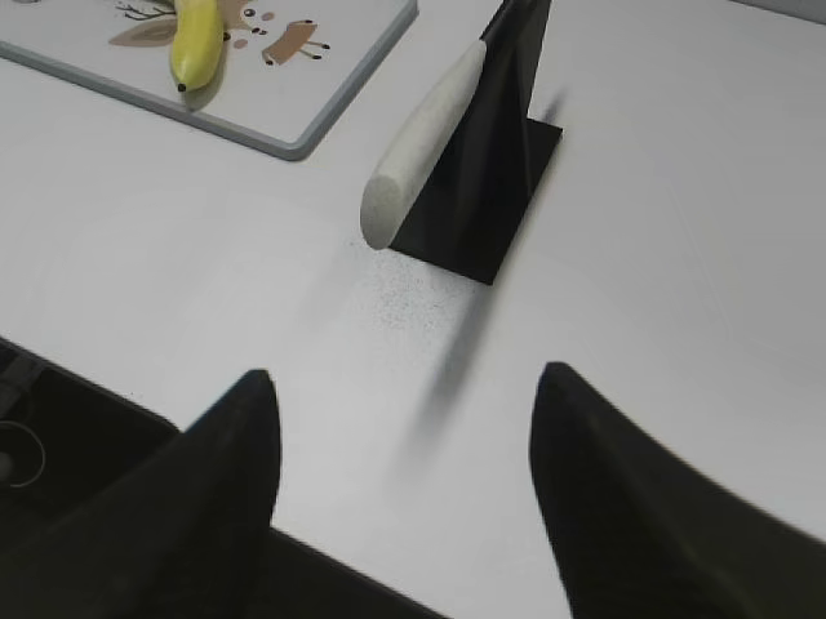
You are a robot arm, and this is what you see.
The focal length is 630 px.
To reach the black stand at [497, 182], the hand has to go right.
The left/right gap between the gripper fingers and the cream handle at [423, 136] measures 1 centimetre right.
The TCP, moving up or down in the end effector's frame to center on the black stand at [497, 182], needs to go 4 centimetres down.
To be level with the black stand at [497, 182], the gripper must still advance 32 centimetres.
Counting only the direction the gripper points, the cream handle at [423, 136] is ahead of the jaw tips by 18 centimetres.
